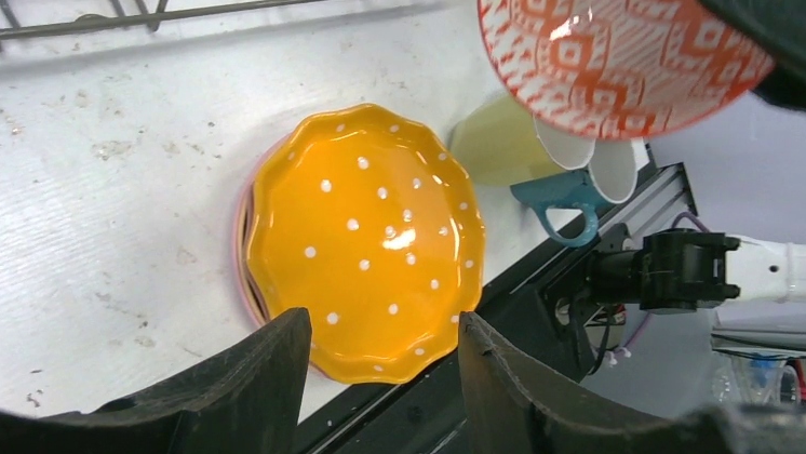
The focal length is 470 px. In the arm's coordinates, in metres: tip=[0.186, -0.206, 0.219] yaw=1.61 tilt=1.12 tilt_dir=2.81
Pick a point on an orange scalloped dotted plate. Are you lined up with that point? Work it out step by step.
Orange scalloped dotted plate: at (365, 243)
Spot straight below the gripper: (211, 318)
Gap right in the picture ≈ 0.091 m
Gap up in the picture ≈ 0.053 m
Picture right, in the arm's axes = (cos(yaw), sin(yaw)) = (cos(1.61), sin(1.61)) = (-0.039, 0.999)
Picture up, in the arm's axes = (-sin(yaw), cos(yaw)) = (-0.999, -0.039)
Move = gap right × picture right + gap up × picture up = 0.091 × (-0.039, 0.999) + 0.053 × (-0.999, -0.039) = (-0.056, 0.089) m
New position = tip + move = (0.186, -0.206) + (-0.056, 0.089) = (0.130, -0.117) m
Length of the move = √((-0.056)² + 0.089²) = 0.105 m
Lined up (within 0.02 m)? 0.105 ≥ 0.02, so no
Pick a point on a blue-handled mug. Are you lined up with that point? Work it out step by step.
Blue-handled mug: at (565, 205)
Spot straight below the gripper: (211, 318)
Gap right in the picture ≈ 0.307 m
Gap up in the picture ≈ 0.110 m
Picture right, in the arm's axes = (cos(yaw), sin(yaw)) = (cos(1.61), sin(1.61)) = (-0.039, 0.999)
Picture up, in the arm's axes = (-sin(yaw), cos(yaw)) = (-0.999, -0.039)
Move = gap right × picture right + gap up × picture up = 0.307 × (-0.039, 0.999) + 0.110 × (-0.999, -0.039) = (-0.122, 0.302) m
New position = tip + move = (0.186, -0.206) + (-0.122, 0.302) = (0.064, 0.096) m
Length of the move = √((-0.122)² + 0.302²) = 0.326 m
Lined up (within 0.02 m)? 0.326 ≥ 0.02, so no
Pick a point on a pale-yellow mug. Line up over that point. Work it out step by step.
Pale-yellow mug: at (496, 141)
Spot straight below the gripper: (211, 318)
Gap right in the picture ≈ 0.202 m
Gap up in the picture ≈ 0.148 m
Picture right, in the arm's axes = (cos(yaw), sin(yaw)) = (cos(1.61), sin(1.61)) = (-0.039, 0.999)
Picture up, in the arm's axes = (-sin(yaw), cos(yaw)) = (-0.999, -0.039)
Move = gap right × picture right + gap up × picture up = 0.202 × (-0.039, 0.999) + 0.148 × (-0.999, -0.039) = (-0.156, 0.196) m
New position = tip + move = (0.186, -0.206) + (-0.156, 0.196) = (0.030, -0.010) m
Length of the move = √((-0.156)² + 0.196²) = 0.251 m
Lined up to begin with (within 0.02 m)? 0.251 ≥ 0.02, so no
